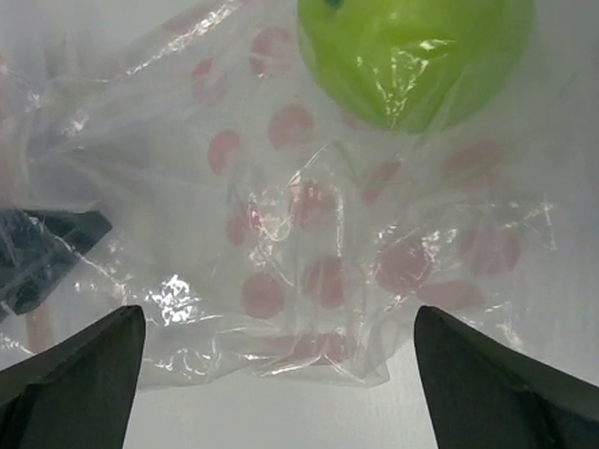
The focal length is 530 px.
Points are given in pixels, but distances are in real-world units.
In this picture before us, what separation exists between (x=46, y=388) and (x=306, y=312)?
197mm

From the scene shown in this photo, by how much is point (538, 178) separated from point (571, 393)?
15.5 cm

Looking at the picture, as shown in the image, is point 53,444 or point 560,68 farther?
point 560,68

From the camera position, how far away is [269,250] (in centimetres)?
28.4

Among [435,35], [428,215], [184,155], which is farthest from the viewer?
[184,155]

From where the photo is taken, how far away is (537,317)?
0.228 meters

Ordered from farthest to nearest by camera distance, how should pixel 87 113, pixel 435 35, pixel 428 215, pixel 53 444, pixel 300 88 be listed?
1. pixel 87 113
2. pixel 300 88
3. pixel 428 215
4. pixel 435 35
5. pixel 53 444

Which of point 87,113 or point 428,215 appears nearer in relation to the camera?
point 428,215

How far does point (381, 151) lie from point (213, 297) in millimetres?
127

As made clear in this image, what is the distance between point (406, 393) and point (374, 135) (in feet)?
0.414

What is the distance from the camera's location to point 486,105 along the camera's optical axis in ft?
0.749

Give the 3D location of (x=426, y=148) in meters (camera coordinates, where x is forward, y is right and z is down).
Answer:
(0.242, 0.057, -0.034)

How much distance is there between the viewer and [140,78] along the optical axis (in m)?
0.311

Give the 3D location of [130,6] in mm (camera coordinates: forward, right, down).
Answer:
(308, -98, -127)

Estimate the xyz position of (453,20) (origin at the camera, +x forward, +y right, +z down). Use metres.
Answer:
(0.183, 0.052, -0.069)

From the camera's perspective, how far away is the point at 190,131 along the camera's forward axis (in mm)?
299

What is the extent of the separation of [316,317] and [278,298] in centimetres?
2.4

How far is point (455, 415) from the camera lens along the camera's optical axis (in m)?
0.117

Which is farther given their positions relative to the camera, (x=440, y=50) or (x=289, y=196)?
(x=289, y=196)

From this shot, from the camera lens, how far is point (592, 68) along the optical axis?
8.29 inches

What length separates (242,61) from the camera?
0.280 metres

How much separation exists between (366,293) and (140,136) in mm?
163

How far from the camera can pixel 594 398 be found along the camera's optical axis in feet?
0.273
